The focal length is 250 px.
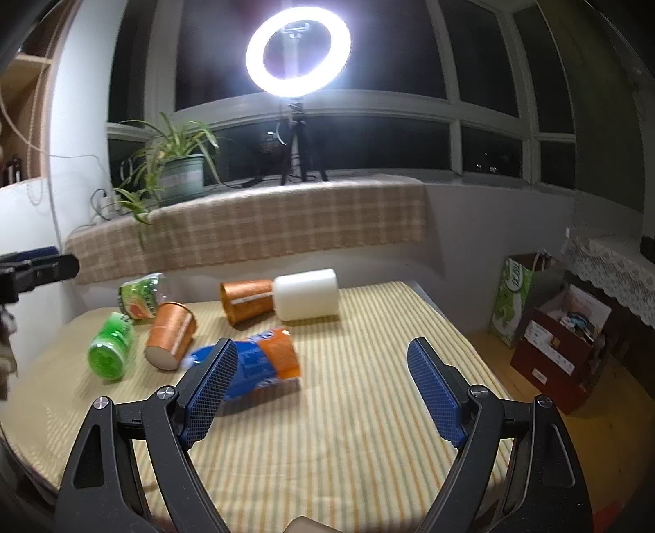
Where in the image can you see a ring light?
(299, 51)

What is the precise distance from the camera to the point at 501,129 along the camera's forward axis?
3.627 ft

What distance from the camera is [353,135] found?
1113mm

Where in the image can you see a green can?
(111, 349)

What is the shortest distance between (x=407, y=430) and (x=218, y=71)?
4.794ft

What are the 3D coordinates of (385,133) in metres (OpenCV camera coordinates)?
(0.321, -0.712, 1.121)

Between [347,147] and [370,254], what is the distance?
0.850 metres

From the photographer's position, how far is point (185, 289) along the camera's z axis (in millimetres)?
490

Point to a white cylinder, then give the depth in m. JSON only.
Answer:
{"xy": [307, 294], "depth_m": 0.366}

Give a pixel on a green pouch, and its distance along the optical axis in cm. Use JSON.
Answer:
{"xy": [141, 297], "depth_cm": 36.3}

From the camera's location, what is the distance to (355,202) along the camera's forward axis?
1.531ft

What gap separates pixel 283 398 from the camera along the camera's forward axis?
0.821 feet

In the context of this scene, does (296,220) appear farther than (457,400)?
Yes

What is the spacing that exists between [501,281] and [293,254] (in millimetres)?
583

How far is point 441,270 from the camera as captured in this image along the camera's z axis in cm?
55.5

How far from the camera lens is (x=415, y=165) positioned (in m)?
1.203

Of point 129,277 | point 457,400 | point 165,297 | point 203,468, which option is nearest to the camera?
point 457,400

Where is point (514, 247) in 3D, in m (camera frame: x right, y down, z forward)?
(0.542, -0.070, 0.561)

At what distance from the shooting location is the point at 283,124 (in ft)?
3.452

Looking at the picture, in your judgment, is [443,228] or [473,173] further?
[473,173]

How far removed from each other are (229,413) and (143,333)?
0.260 meters

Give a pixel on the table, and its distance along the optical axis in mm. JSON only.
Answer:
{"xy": [348, 431], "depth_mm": 207}
